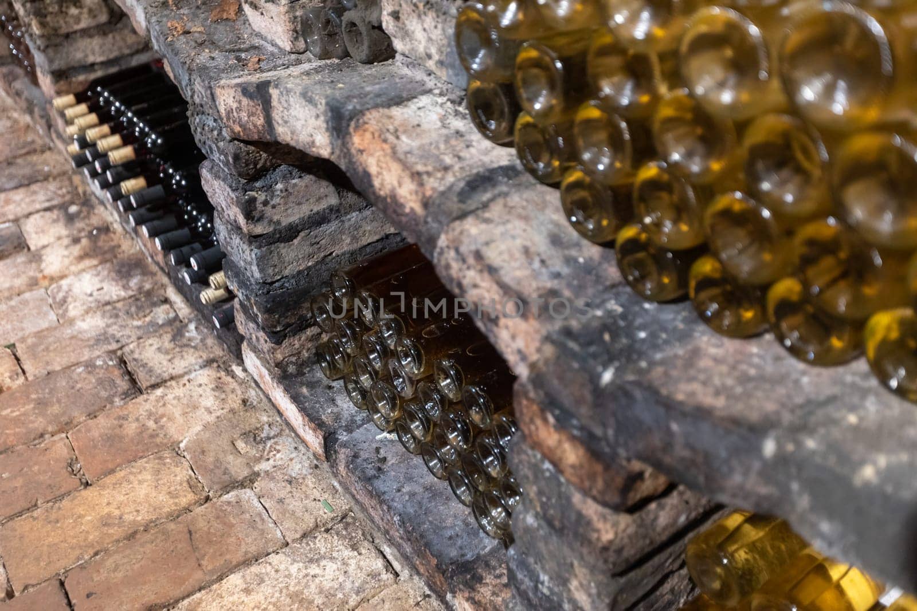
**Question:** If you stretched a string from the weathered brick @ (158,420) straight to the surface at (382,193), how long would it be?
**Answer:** ~62.7 cm.

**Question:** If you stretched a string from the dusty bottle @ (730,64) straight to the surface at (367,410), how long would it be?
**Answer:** ~74.8 cm.

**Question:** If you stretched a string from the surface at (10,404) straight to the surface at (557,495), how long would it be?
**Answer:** ~87.7 cm.

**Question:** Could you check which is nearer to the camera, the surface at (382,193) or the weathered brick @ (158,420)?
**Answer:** The surface at (382,193).

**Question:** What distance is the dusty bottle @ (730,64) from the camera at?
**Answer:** ~76.1 cm.

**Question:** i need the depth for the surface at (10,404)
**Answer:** ~151.9 cm.

